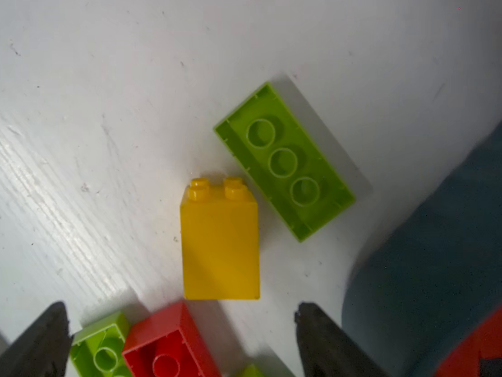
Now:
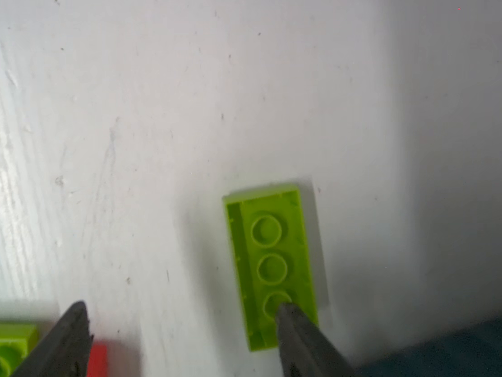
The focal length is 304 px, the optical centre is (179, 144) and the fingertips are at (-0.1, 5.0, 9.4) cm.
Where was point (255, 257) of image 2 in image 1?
[264, 160]
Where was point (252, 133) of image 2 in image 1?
[212, 63]
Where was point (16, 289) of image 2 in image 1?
[94, 291]
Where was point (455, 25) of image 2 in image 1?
out of view
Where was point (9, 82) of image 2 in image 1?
[14, 134]
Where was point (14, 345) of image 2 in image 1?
[108, 332]
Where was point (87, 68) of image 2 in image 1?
[62, 90]
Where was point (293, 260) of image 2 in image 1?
[299, 146]
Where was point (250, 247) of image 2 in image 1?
[256, 154]
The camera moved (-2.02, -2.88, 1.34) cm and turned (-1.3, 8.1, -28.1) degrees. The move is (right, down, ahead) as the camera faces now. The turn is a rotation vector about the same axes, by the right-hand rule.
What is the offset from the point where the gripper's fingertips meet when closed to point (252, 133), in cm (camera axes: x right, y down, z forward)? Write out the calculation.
Same point in image 1: (212, 63)
Lens distortion: small
With the camera's turn undone = (212, 63) rotated by (1.3, -8.1, 28.1) degrees = (206, 72)
Disparity in y = 72 - 133 = -61 px
Pixels from centre = 72 - 144 = -72 px
Depth = (focal length * move down - pixels from centre * move ahead) / disparity = (304 * (-2.88) - (-72) * 1.34) / (-61) = (-875.52 - (-96.48)) / (-61) = -779.04 / (-61) = 12.8 cm
Right of the camera = (x - centre x) * depth / focal length = (252 - 179) * 12.8 / 304 = 3.1 cm
Down from the camera = (y - centre y) * depth / focal length = (133 - 144) * 12.8 / 304 = -0.5 cm
Offset = (right, down, depth) - fingertips = (3.1, -0.5, 12.8) - (-0.1, 5.0, 9.4) = (3.2, -5.5, 3.4) cm
Between the fingers? no
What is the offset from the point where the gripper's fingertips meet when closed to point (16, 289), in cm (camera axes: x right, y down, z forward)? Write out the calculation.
Same point in image 1: (94, 291)
Lens distortion: small
With the camera's turn undone = (94, 291) rotated by (1.3, -8.1, 28.1) degrees = (-15, 221)
Disparity in y = 221 - 289 = -68 px
Pixels from centre = 221 - 144 = 77 px
Depth = (focal length * move down - pixels from centre * move ahead) / disparity = (304 * (-2.88) - 77 * 1.34) / (-68) = (-875.52 - 103.18) / (-68) = -978.7 / (-68) = 14.4 cm
Right of the camera: about -7.8 cm
Down from the camera: about 6.5 cm
Offset = (right, down, depth) - fingertips = (-7.8, 6.5, 14.4) - (-0.1, 5.0, 9.4) = (-7.7, 1.5, 5.0) cm
Between the fingers? no
